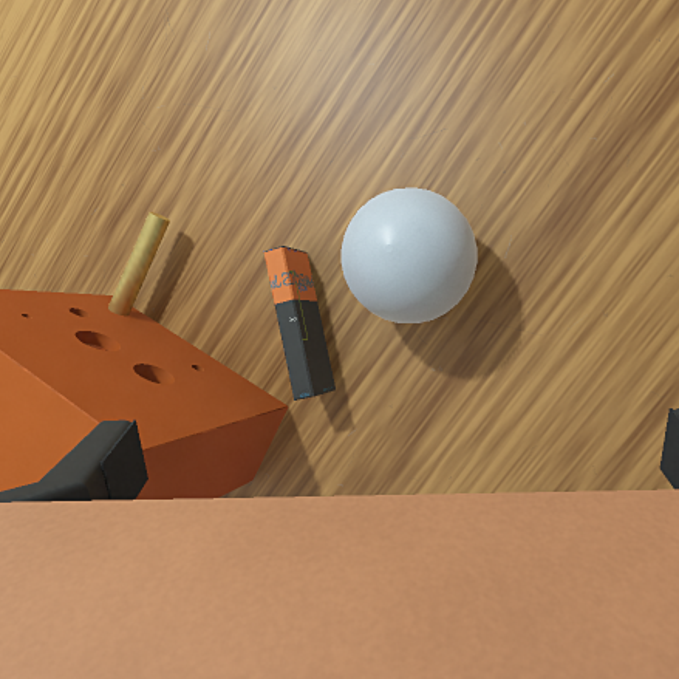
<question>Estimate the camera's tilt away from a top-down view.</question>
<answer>around 22 deg</answer>
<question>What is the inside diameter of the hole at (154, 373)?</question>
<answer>around 1.7 centimeters</answer>
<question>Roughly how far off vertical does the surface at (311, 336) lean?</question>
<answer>around 0 deg</answer>
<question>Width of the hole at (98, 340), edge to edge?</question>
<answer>around 1.9 centimeters</answer>
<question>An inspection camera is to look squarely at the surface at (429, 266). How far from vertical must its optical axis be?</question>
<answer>around 35 deg</answer>
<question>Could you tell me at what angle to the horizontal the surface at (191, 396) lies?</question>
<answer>around 90 deg</answer>
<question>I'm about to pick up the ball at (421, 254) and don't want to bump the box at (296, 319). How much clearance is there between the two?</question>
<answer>around 2.8 centimeters</answer>
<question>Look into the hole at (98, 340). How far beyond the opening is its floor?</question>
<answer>around 0.6 centimeters</answer>
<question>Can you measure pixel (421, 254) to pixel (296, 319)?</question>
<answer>around 7.2 centimeters</answer>
